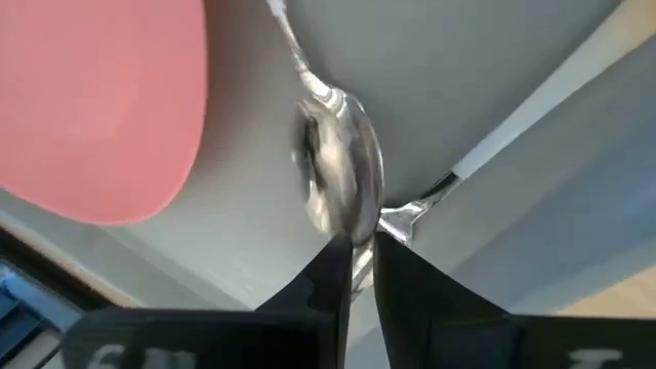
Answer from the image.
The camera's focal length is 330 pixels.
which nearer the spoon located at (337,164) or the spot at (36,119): The spoon located at (337,164).
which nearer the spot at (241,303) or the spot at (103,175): The spot at (103,175).
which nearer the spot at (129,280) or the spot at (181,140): The spot at (181,140).
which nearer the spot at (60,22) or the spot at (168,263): The spot at (60,22).
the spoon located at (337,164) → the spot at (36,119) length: 16.7 cm.
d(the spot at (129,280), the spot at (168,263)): 4.7 cm.
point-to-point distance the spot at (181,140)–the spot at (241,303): 12.0 cm.
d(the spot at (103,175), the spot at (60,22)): 7.4 cm.
